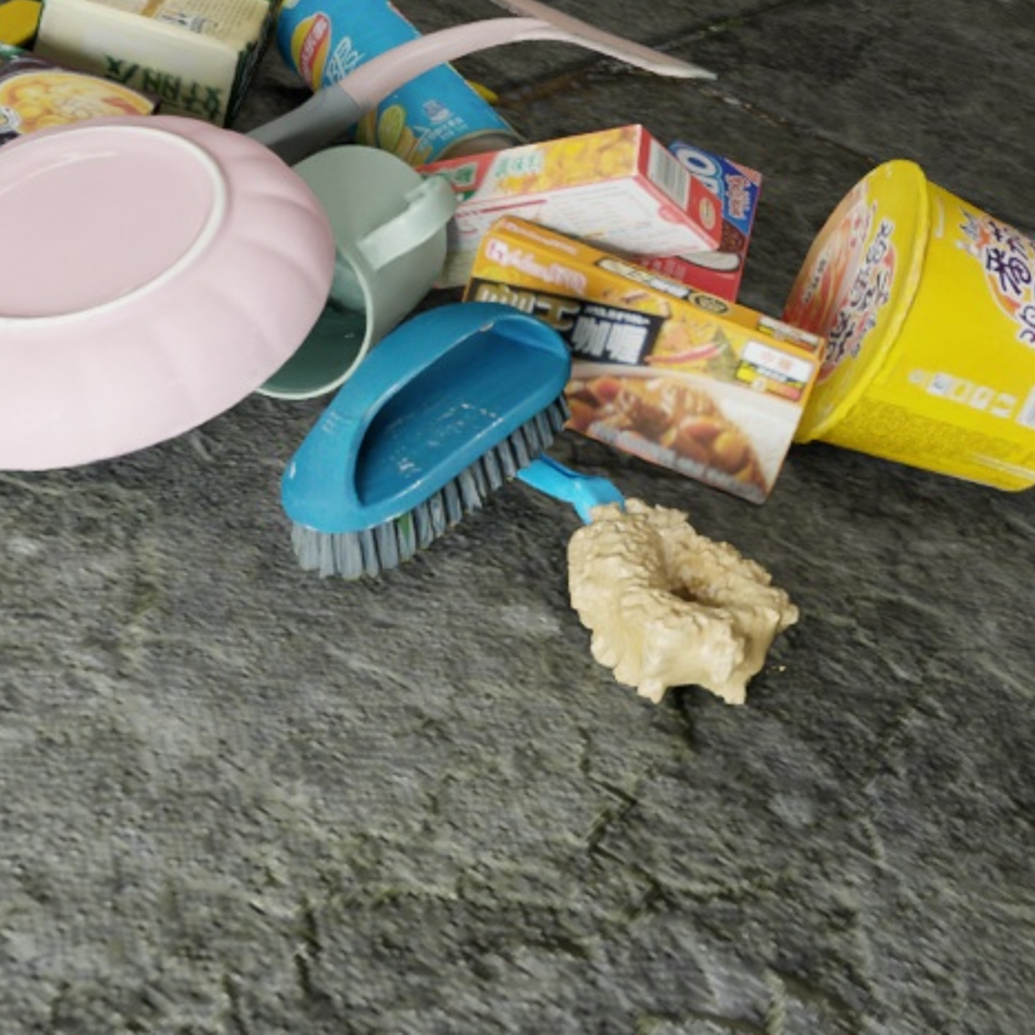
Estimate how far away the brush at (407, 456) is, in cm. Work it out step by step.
Opposite edges: (294, 553), (563, 338)
Physical size across the line of sight ≈ 12.9 cm
Size in pixels = sqrt((563 - 294)^2 + (553 - 338)^2) = 344 px
Focal length ≈ 2040 px
Distance from the camera = focal length * physical size / size in pixels = 2040 * 12.9 / 344 = 76.5 cm
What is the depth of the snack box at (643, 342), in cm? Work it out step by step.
Opposite edges: (466, 291), (798, 425)
Physical size across the line of sight ≈ 15.5 cm
Size in pixels = sqrt((798 - 466)^2 + (425 - 291)^2) = 358 px
Distance from the camera = focal length * physical size / size in pixels = 2040 * 15.5 / 358 = 88.3 cm
